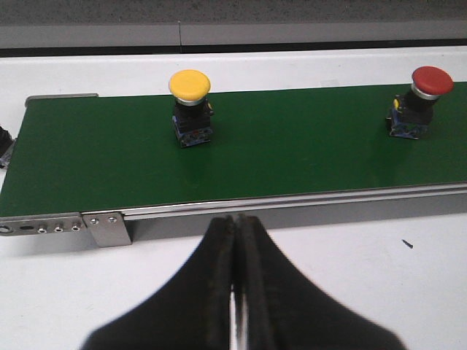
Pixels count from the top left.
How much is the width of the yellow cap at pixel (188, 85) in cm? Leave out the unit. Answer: 3.6
